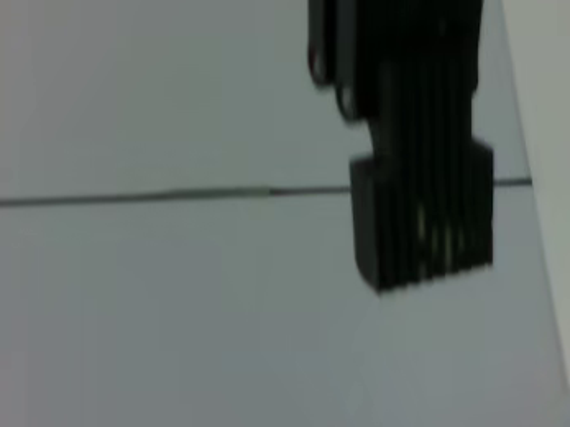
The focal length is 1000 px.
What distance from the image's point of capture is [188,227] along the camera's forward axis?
45.0 centimetres

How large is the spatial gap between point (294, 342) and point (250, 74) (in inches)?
4.96

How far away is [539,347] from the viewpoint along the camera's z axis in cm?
45.7

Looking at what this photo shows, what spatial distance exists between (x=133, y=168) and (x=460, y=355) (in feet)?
0.553

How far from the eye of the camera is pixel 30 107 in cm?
44.4

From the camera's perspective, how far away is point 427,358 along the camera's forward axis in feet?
1.480

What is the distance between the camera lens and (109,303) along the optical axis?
1.430ft

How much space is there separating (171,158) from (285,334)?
0.311 ft

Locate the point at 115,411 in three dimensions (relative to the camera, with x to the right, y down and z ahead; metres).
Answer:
(-0.073, 0.085, 0.426)

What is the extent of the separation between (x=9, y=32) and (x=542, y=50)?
24.1 cm

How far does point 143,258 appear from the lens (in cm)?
44.3

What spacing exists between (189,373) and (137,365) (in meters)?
0.023

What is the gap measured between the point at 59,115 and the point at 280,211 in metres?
0.109

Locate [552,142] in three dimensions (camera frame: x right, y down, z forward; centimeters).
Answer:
(11.9, -3.2, 46.0)

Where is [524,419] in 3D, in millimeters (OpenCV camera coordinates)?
(104, 90, 448)

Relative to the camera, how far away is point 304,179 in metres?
0.464

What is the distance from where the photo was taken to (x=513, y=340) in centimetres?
45.7

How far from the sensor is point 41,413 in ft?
1.378
